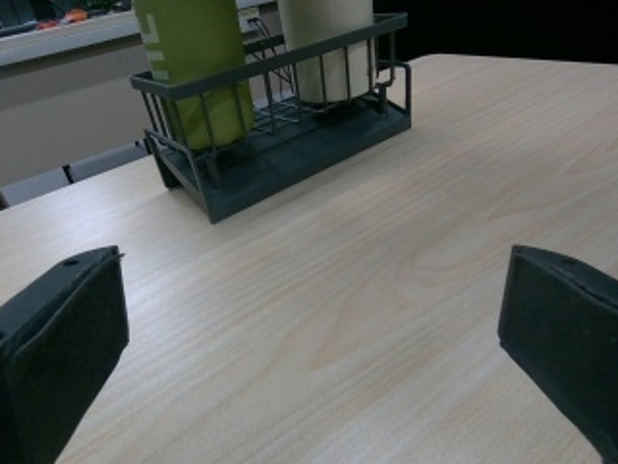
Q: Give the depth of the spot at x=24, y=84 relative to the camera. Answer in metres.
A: 1.253
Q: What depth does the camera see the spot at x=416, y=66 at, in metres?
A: 0.642
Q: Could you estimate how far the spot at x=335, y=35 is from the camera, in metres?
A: 0.346
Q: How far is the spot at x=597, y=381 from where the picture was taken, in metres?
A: 0.071
